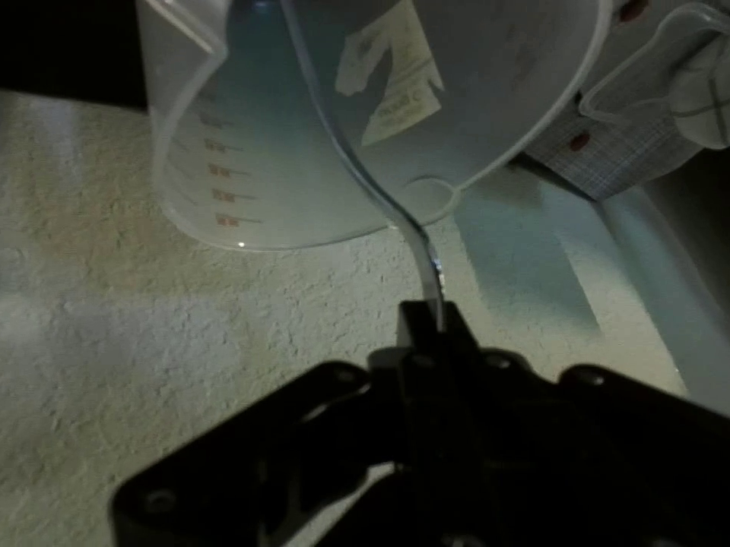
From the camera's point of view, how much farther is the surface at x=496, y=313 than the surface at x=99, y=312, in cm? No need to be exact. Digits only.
17
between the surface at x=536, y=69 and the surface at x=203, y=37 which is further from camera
surface at x=536, y=69
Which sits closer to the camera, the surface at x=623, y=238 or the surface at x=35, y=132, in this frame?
surface at x=35, y=132
